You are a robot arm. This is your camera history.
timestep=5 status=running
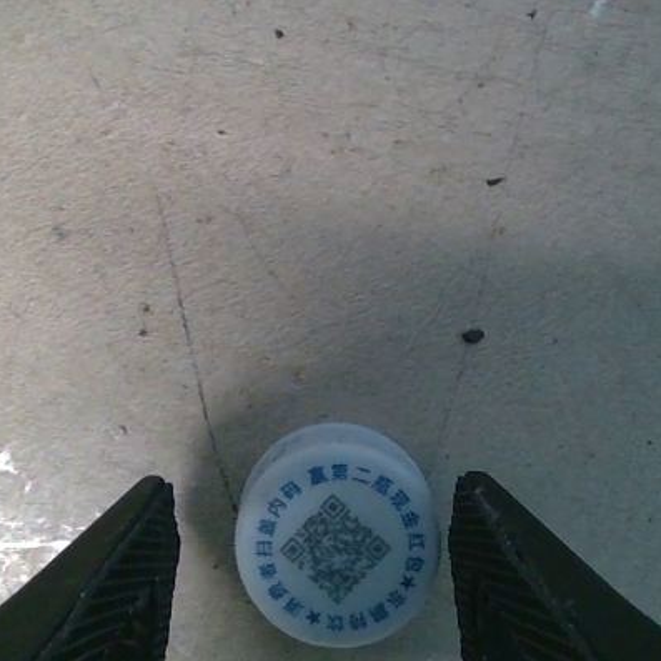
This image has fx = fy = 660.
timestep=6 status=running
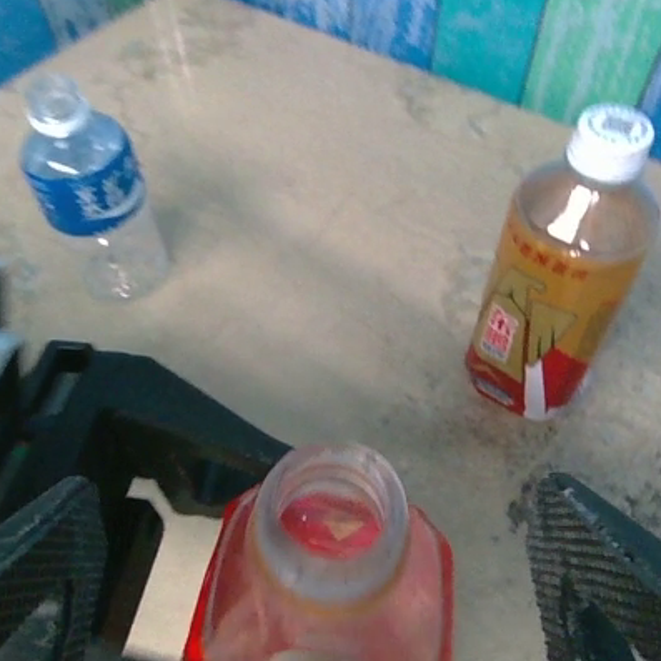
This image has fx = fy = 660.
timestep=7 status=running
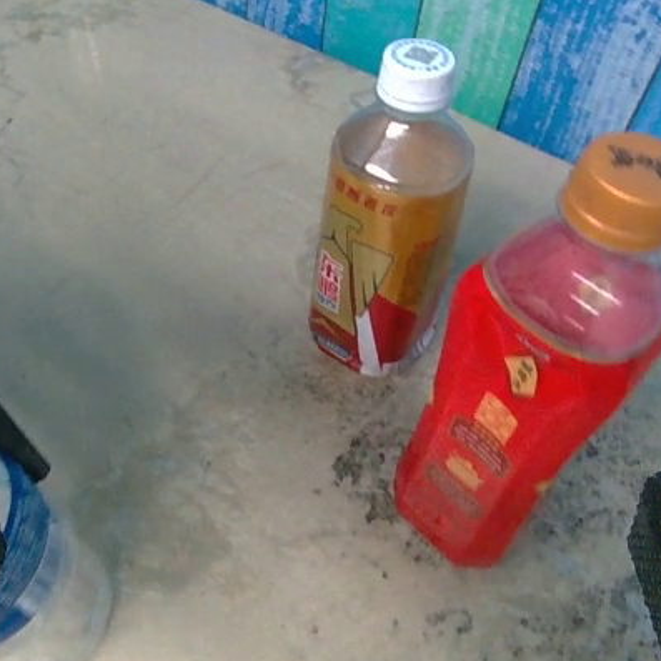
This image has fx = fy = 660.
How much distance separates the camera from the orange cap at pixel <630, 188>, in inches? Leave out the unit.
6.3
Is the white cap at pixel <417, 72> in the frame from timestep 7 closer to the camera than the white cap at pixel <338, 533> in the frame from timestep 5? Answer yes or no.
No
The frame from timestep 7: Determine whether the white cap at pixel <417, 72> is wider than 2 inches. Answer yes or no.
No
